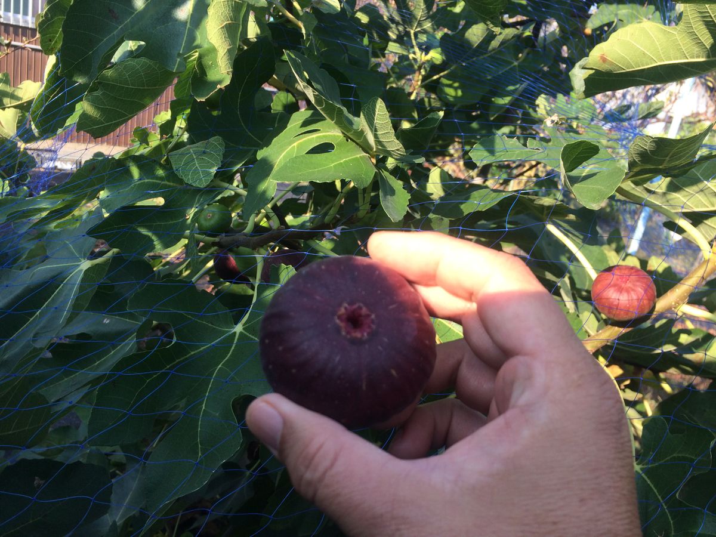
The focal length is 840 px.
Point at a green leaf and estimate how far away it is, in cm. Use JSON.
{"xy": [183, 387], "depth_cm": 41.0}
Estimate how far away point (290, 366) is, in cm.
34.3
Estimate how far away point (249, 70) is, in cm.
46.7
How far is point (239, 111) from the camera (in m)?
0.48
